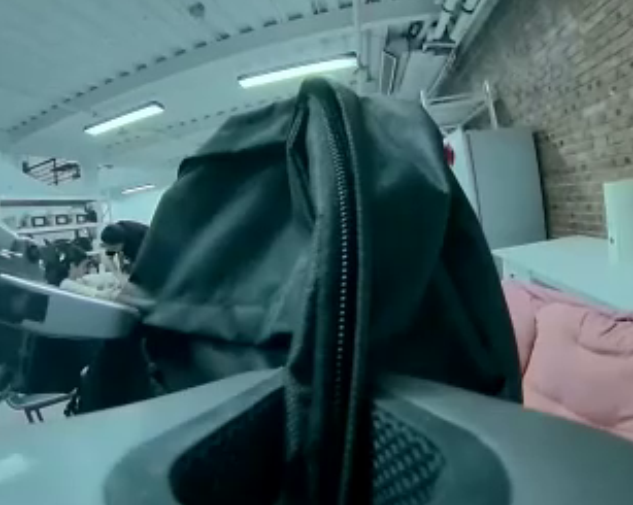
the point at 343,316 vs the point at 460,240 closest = point at 343,316
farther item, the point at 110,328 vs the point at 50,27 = point at 50,27
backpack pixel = 330,365
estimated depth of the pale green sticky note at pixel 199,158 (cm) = Pale green sticky note not found.
